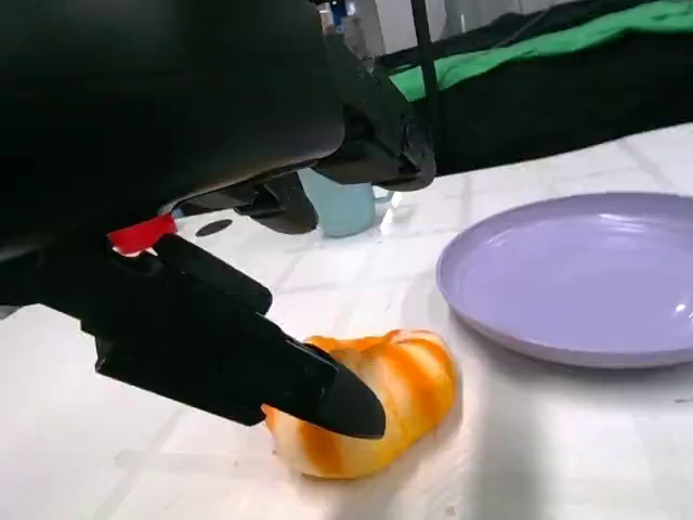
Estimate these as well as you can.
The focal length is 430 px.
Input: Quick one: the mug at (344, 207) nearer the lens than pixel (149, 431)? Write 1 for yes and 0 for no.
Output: 0
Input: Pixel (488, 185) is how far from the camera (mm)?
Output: Close to 507 mm.
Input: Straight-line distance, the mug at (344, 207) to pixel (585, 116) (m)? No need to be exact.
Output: It's about 0.52 m.
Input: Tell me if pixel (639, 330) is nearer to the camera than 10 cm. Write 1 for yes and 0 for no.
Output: 0
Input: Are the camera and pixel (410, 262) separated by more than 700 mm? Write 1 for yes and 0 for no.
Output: 0
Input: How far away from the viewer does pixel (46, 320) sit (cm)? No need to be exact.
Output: 54 cm from the camera.
